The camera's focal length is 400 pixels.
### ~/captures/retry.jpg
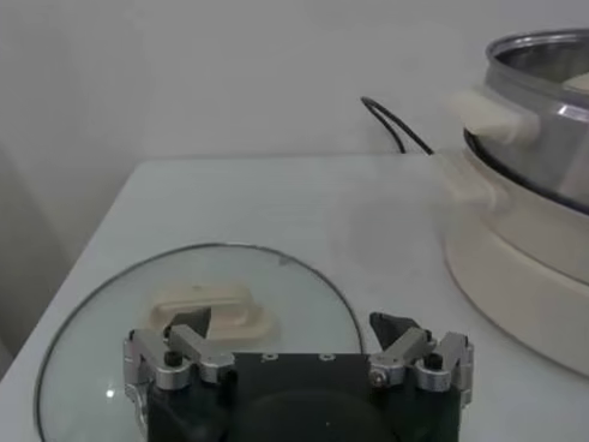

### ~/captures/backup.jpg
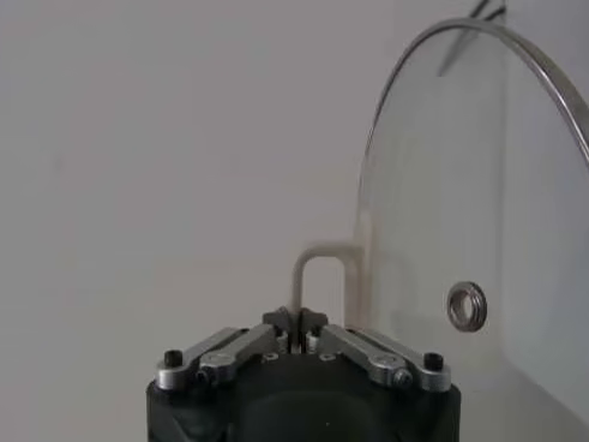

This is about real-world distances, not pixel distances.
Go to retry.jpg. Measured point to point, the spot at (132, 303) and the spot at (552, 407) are 37 cm apart.
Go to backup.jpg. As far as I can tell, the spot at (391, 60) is 52 cm from the camera.
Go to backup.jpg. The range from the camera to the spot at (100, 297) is 53 cm.
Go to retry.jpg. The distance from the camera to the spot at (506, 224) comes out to 34 cm.
